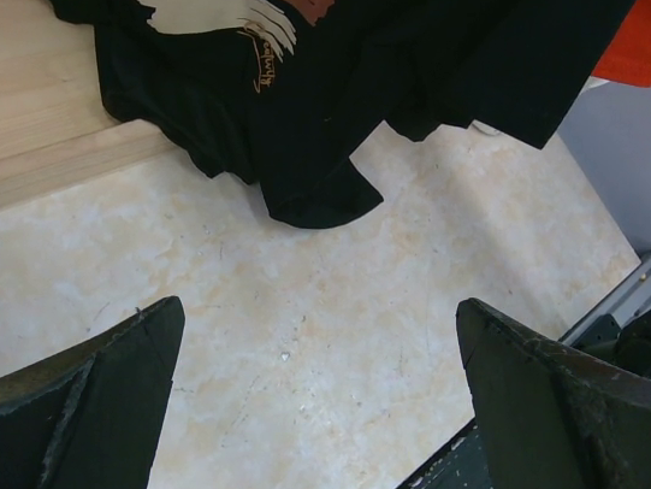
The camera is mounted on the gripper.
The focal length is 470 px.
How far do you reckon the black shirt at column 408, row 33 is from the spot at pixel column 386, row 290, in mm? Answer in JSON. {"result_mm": 289}
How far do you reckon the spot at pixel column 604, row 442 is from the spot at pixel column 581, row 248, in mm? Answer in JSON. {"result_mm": 709}
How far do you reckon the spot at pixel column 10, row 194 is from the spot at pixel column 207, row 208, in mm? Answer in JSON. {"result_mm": 170}
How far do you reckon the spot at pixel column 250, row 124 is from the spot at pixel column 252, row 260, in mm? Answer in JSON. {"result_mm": 134}
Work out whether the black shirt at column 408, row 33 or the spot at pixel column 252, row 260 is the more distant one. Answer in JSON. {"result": "spot at pixel column 252, row 260"}
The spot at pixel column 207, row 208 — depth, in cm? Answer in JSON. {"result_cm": 47.5}
